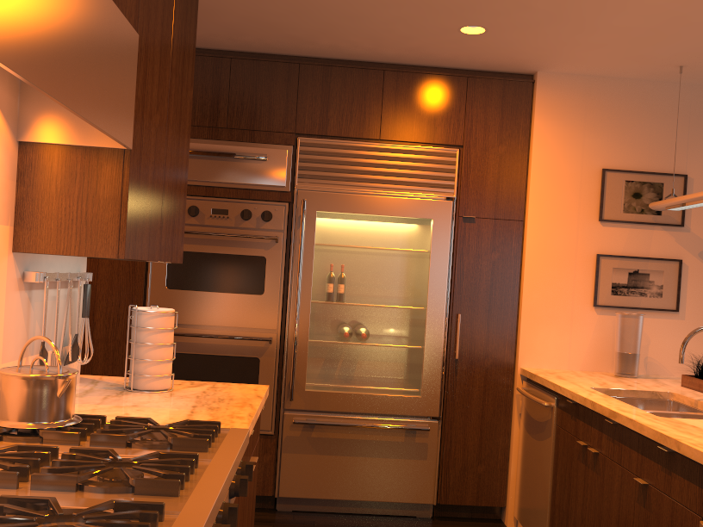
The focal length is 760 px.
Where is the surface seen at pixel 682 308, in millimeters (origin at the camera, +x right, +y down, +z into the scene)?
(1899, 259, 4342)

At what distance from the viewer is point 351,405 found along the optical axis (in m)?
4.27

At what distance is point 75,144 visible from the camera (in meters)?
2.12

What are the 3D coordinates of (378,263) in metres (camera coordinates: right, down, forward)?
(0.15, 0.00, 4.32)

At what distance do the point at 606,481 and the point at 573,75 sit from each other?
2.37m

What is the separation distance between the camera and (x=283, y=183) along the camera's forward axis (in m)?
4.29

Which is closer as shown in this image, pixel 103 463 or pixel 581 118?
pixel 103 463

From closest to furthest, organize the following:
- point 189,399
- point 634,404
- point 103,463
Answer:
1. point 103,463
2. point 189,399
3. point 634,404

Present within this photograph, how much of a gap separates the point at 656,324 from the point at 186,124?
9.50ft

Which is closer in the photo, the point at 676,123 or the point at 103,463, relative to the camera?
the point at 103,463

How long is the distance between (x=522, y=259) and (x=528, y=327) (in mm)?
391

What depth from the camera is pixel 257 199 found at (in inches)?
169

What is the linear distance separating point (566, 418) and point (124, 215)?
2308 mm

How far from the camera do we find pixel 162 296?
4260mm

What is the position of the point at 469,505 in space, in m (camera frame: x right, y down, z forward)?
(0.67, 1.38, 4.32)

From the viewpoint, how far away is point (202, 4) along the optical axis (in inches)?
143

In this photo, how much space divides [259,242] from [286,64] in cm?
101

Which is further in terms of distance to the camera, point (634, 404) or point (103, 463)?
point (634, 404)

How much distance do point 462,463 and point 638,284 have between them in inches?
56.4

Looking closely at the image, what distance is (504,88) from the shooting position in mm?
4363

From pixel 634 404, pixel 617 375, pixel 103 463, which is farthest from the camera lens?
pixel 617 375

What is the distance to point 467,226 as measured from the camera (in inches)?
171

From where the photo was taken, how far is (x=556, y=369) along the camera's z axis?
14.1 feet
